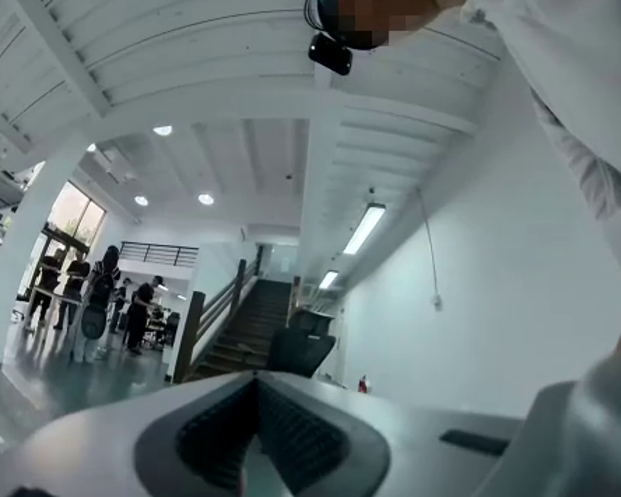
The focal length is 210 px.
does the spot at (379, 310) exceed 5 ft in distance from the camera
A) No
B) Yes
B
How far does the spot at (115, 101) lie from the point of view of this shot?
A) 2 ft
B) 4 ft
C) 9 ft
B
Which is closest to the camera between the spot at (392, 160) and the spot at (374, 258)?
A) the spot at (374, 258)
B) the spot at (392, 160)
B
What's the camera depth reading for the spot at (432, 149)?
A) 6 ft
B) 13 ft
A
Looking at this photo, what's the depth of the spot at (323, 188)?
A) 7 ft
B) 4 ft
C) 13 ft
A
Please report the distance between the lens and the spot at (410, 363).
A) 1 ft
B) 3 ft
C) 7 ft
C
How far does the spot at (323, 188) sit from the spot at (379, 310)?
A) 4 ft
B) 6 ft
B
